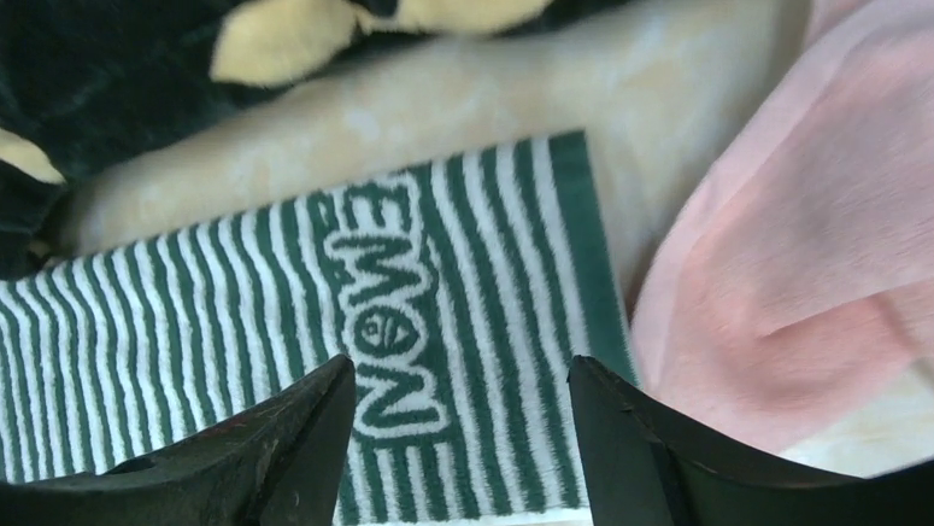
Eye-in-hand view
the bright pink soft cloth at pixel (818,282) forward offset from the jaw tips along the approach axis: 1.4 in
the bright pink soft cloth lateral offset from jaws: 4.7 in right
